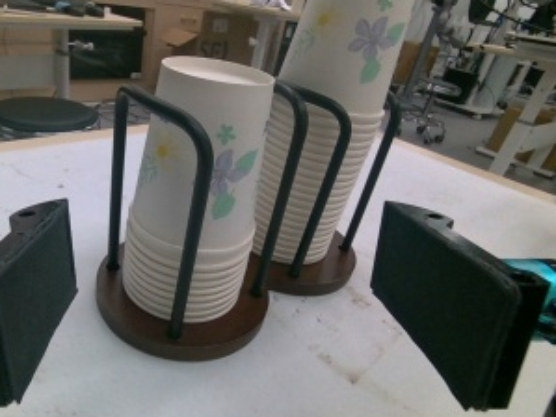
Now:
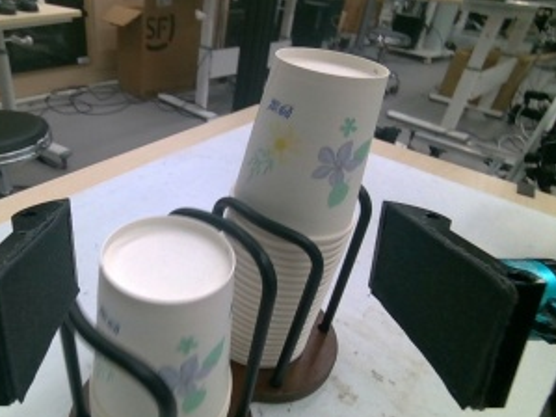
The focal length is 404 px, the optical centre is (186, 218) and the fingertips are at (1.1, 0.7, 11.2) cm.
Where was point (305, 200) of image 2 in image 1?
[341, 74]
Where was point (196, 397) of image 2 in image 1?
[225, 202]
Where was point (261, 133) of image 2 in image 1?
[306, 13]
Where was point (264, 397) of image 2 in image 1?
[281, 284]
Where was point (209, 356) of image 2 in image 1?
[242, 159]
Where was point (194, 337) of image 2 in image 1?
[232, 128]
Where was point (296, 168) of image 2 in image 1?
[335, 41]
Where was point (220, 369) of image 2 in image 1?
[250, 182]
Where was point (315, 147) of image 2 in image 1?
[353, 19]
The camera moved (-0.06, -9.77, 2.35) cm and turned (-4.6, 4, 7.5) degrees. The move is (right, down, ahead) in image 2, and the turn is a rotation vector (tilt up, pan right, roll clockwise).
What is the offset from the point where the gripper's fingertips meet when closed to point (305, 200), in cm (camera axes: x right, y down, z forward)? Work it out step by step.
Match in image 1: (341, 74)
Lens distortion: small
Corrected for the turn = (341, 74) rotated by (4.6, -4, -7.5) degrees = (292, 22)
Parallax in y = 22 - 200 = -178 px
Pixels from centre = 22 - 218 = -196 px
Depth = (focal length × move down - pixels from centre × move ahead) / parallax = (404 × (-9.77) - (-196) × 2.35) / (-178) = (-3947.08 - (-460.6)) / (-178) = -3486.48 / (-178) = 19.6 cm
Right of the camera = (x - centre x) × depth / focal length = (305 - 186) × 19.6 / 404 = 5.8 cm
Down from the camera = (y - centre y) × depth / focal length = (200 - 218) × 19.6 / 404 = -0.9 cm
From the fingertips = (right, down, depth) - fingertips = (5.8, -0.9, 19.6) - (1.1, 0.7, 11.2) = (4.7, -1.6, 8.4) cm
Between the fingers? no
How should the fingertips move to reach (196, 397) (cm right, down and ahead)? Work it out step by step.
Match in image 1: (225, 202)
Lens distortion: small
Corrected for the turn = (225, 202) rotated by (4.6, -4, -7.5) degrees = (192, 166)
Parallax in y = 166 - 397 = -231 px
Pixels from centre = 166 - 218 = -52 px
Depth = (focal length × move down - pixels from centre × move ahead) / parallax = (404 × (-9.77) - (-52) × 2.35) / (-231) = (-3947.08 - (-122.2)) / (-231) = -3824.88 / (-231) = 16.6 cm
Right of the camera = (x - centre x) × depth / focal length = (196 - 186) × 16.6 / 404 = 0.4 cm
Down from the camera = (y - centre y) × depth / focal length = (397 - 218) × 16.6 / 404 = 7.4 cm
From the fingertips = (right, down, depth) - fingertips = (0.4, 7.4, 16.6) - (1.1, 0.7, 11.2) = (-0.7, 6.7, 5.4) cm
Between the fingers? no
